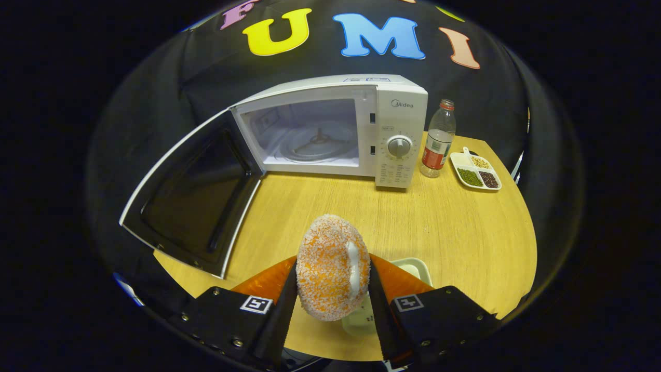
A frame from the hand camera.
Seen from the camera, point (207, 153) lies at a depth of 25.3 centimetres.
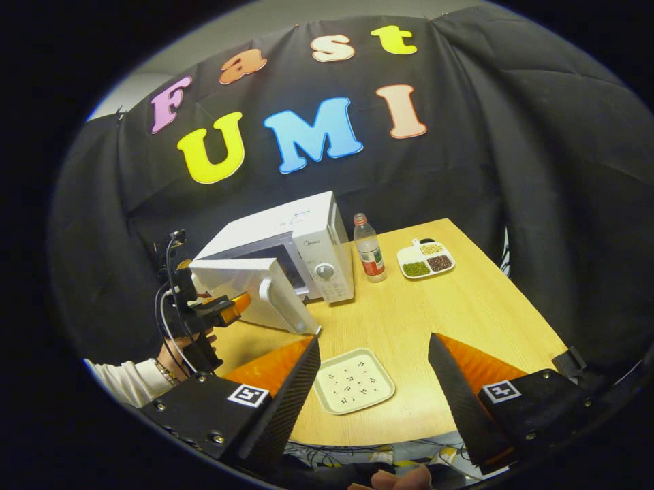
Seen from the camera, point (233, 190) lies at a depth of 77.5 centimetres.
